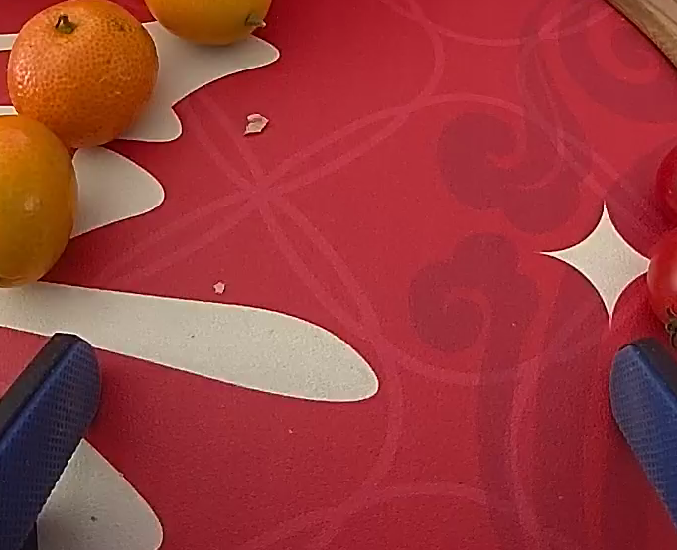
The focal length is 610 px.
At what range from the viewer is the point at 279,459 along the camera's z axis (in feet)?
0.370

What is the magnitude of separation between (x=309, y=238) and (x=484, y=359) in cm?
4.5

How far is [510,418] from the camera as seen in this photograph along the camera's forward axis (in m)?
0.115

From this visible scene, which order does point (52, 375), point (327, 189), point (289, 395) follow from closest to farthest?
point (52, 375) < point (289, 395) < point (327, 189)

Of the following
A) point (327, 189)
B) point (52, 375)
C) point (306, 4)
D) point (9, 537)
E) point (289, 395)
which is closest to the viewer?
point (9, 537)

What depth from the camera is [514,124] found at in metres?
0.146

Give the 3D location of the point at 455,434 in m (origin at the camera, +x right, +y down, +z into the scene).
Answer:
(0.022, 0.031, 0.114)

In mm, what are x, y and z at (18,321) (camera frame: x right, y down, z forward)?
(-71, 13, 124)

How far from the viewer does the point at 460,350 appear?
12.1 centimetres

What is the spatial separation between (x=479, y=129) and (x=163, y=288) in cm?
8.4

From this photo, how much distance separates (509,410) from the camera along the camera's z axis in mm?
116

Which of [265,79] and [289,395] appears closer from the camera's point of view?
[289,395]

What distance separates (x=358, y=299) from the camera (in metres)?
0.127

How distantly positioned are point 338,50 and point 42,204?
0.090 m

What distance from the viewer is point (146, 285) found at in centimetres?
12.9

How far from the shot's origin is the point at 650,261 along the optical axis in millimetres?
118

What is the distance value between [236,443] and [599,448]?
70 mm

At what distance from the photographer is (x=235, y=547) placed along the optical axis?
0.105 metres

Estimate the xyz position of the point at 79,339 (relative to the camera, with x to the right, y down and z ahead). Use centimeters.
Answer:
(-4.8, 1.3, 10.9)

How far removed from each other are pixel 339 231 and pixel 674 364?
0.075m

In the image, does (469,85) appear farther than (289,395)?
Yes

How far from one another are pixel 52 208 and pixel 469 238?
88 mm

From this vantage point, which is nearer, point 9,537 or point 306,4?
point 9,537
